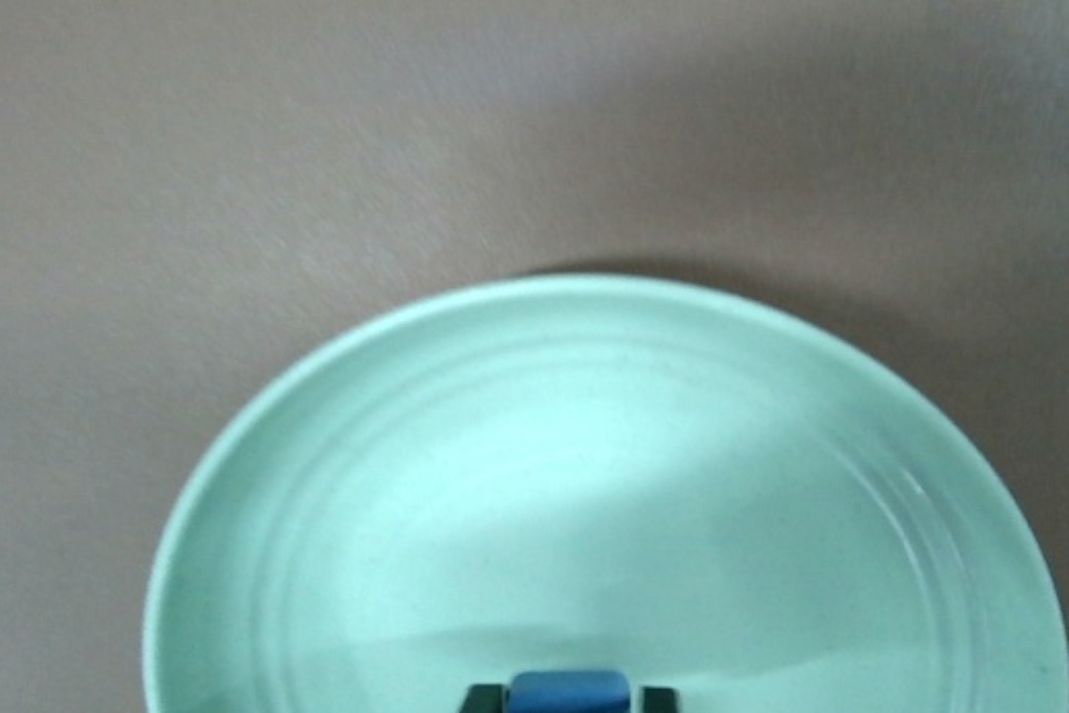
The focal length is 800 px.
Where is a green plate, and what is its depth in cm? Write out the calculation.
Pixel: (658, 481)
Edges: (169, 522), (1057, 608)
Apparent span = sqrt((1057 - 169)^2 + (608 - 522)^2) = 892 px
Physical span: about 18.2 cm
Depth = focal length * physical span / apparent span = 800 * 18.2 / 892 = 16.3 cm
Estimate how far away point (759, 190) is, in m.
0.163
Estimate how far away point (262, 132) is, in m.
0.166
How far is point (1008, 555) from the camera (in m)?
0.160
